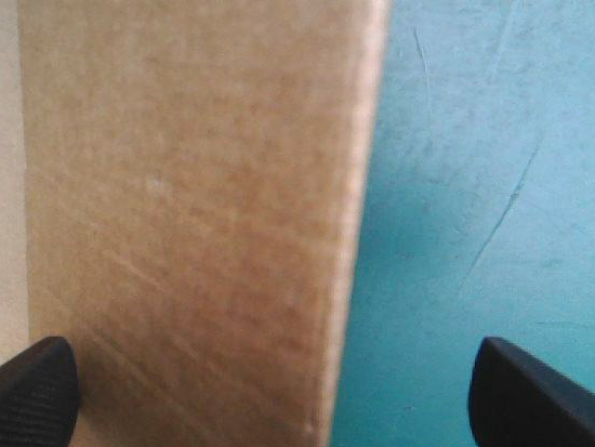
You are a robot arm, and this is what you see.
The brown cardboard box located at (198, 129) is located 6.2 cm from the end effector's fingertips.
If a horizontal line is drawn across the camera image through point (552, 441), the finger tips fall above it.
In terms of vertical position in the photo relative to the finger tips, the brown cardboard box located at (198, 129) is further up.
